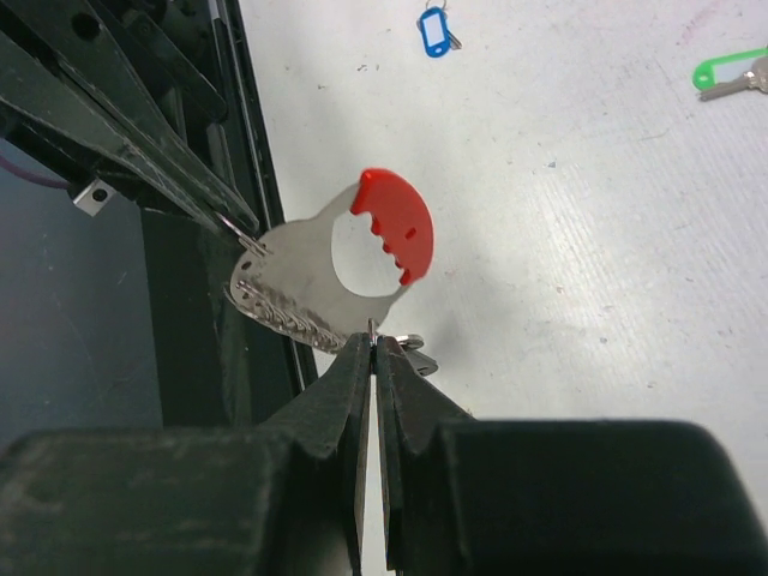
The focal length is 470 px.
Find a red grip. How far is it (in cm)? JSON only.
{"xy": [399, 210], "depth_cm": 19.8}
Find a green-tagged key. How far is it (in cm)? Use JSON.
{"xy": [724, 69], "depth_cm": 31.7}
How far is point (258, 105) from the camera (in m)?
0.47
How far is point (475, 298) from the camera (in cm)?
34.3
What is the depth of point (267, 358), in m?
0.40
